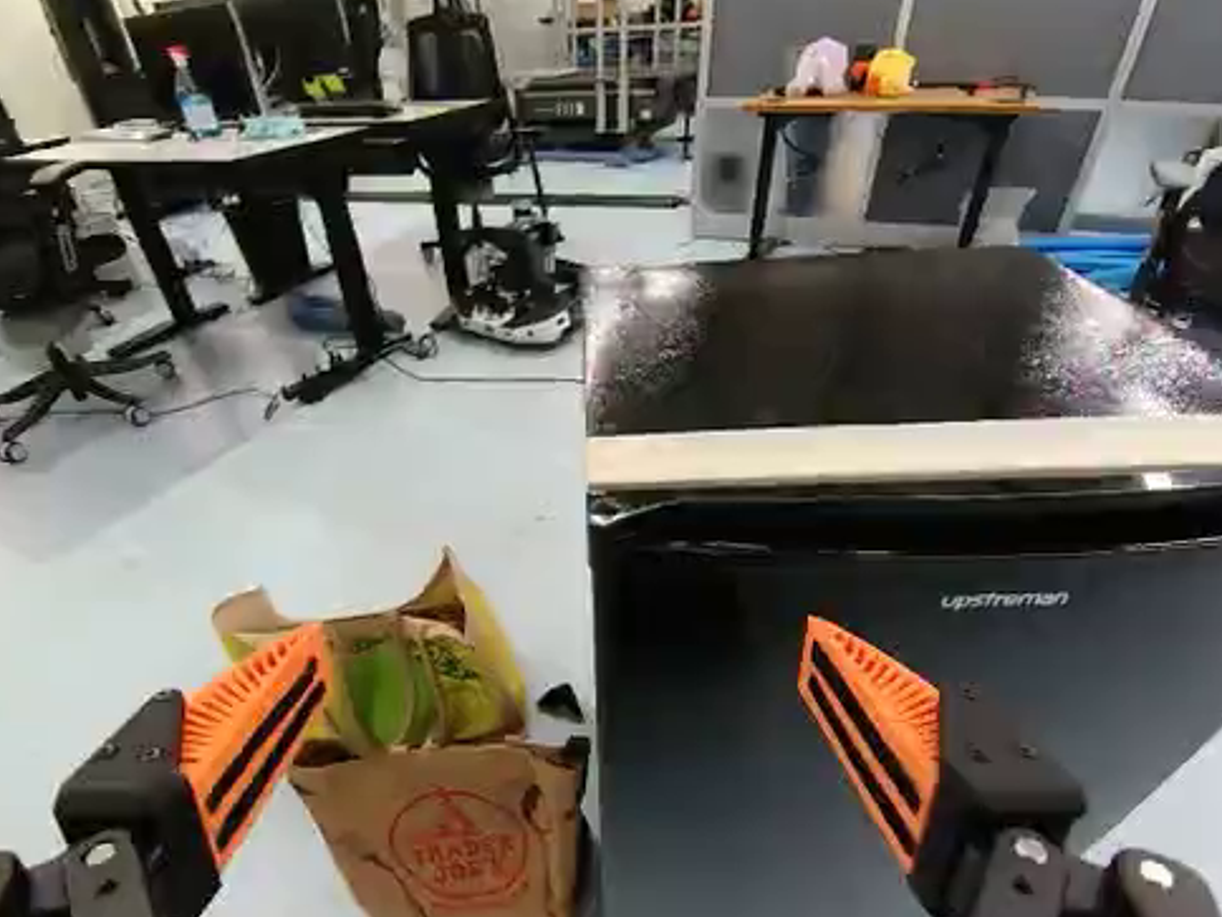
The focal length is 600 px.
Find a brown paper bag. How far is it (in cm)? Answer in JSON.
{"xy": [460, 845], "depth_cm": 76.5}
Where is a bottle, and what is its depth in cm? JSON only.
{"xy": [195, 107], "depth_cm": 186.1}
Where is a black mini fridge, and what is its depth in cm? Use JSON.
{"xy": [725, 759], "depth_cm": 44.1}
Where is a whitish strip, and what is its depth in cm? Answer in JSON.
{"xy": [940, 453], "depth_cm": 33.8}
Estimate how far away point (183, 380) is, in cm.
239.1
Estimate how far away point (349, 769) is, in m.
0.72
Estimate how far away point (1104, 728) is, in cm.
41.2
